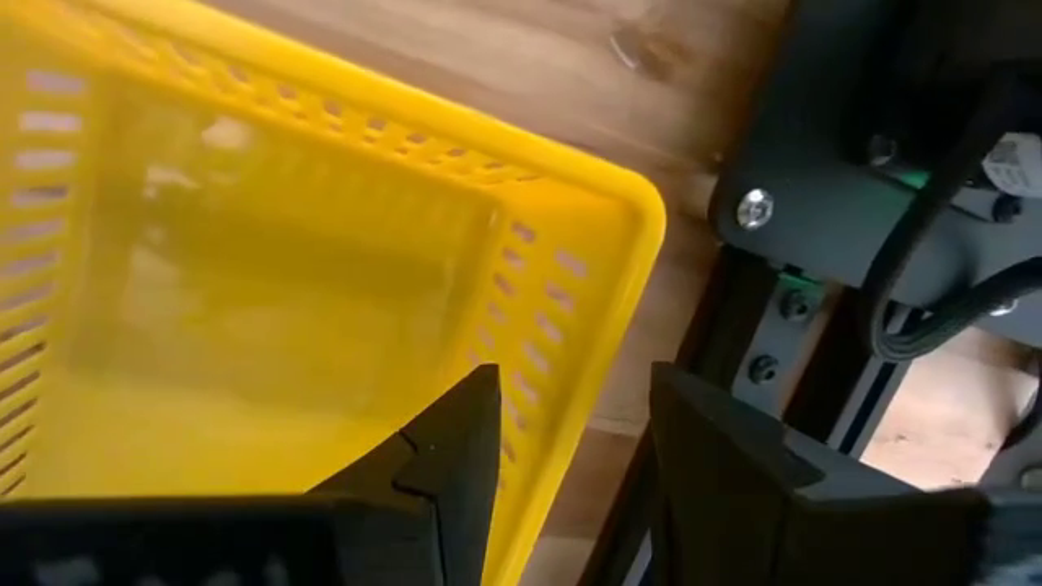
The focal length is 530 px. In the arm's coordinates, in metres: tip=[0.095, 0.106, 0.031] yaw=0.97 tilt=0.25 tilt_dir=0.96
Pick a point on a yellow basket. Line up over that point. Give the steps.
Yellow basket: at (295, 238)
Going straight down, the gripper lands at: (582, 386)
Offset right in the image ≈ -0.059 m
Offset up in the image ≈ 0.023 m
Image right, in the arm's axes = (cos(yaw), sin(yaw)) = (cos(0.97), sin(0.97)) = (0.565, 0.825)
Image up, in the arm's axes = (-sin(yaw), cos(yaw)) = (-0.825, 0.565)
Move = offset right × image right + offset up × image up = -0.059 × (0.565, 0.825) + 0.023 × (-0.825, 0.565) = (-0.052, -0.036) m
New position = tip + move = (0.095, 0.106) + (-0.052, -0.036) = (0.043, 0.070) m
Length of the move = √((-0.052)² + (-0.036)²) = 0.063 m
Lined up before the move (within 0.02 m)? 0.063 ≥ 0.02, so no
